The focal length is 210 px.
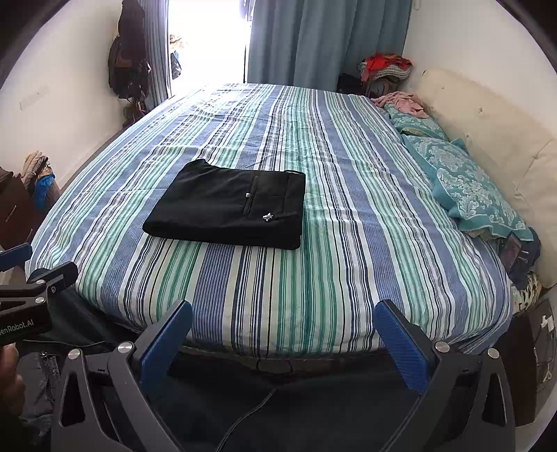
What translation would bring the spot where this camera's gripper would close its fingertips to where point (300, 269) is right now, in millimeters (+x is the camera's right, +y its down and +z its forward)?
(33, 17, 251)

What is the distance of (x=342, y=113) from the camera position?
41.26 inches

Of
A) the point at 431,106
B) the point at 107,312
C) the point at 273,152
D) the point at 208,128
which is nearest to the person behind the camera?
the point at 107,312

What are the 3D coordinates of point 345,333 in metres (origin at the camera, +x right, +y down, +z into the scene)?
(0.106, 0.155, 0.322)

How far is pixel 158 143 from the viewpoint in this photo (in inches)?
26.31

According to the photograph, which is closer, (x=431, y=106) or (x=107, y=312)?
(x=107, y=312)

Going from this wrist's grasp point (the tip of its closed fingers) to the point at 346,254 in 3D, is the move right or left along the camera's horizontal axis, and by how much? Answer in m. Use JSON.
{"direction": "right", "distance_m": 0.129}

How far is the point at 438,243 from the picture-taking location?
459mm

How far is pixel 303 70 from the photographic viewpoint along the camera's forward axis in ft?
5.796

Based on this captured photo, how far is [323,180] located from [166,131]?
2.276ft

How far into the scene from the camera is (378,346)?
324 mm

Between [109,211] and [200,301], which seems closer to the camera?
[200,301]

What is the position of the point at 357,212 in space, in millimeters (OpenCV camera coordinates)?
(190, -69, 511)

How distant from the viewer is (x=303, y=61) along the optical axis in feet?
5.521

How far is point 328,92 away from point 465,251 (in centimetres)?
151.7

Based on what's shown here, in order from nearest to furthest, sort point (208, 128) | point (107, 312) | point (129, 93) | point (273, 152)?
point (107, 312), point (273, 152), point (208, 128), point (129, 93)

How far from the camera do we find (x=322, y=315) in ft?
1.086

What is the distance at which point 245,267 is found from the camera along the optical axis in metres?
0.373

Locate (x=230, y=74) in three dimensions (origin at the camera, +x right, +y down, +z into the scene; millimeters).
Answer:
(-698, -2288, 2259)

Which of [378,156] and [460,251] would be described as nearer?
[460,251]

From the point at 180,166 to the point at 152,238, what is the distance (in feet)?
0.955

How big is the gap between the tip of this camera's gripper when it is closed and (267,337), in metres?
0.217

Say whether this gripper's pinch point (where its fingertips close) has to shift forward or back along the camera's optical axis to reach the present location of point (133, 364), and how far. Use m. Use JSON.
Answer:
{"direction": "back", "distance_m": 0.073}

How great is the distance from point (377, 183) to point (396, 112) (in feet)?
3.103

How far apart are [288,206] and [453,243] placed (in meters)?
0.487

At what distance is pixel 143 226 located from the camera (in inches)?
14.59

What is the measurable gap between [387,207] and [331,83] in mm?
2035
